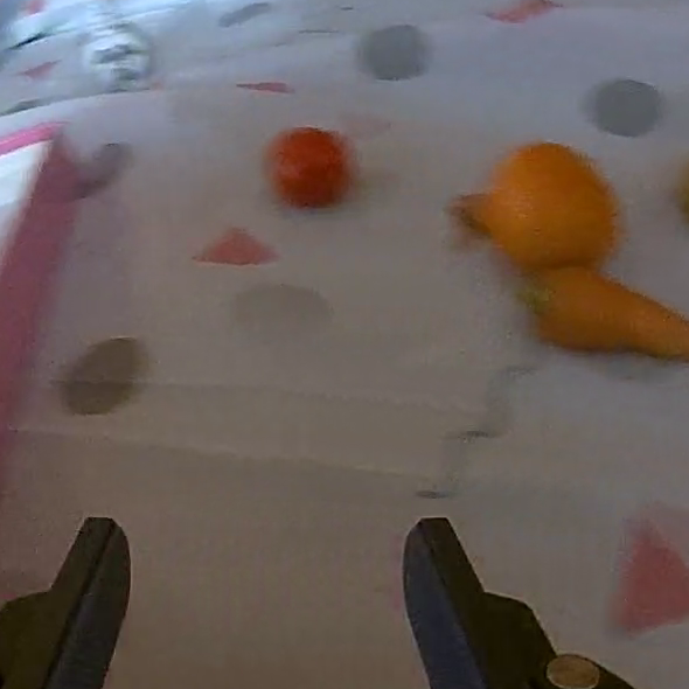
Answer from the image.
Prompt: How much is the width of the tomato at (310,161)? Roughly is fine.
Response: About 3 cm.

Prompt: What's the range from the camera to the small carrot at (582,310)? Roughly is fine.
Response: That's 17 cm.

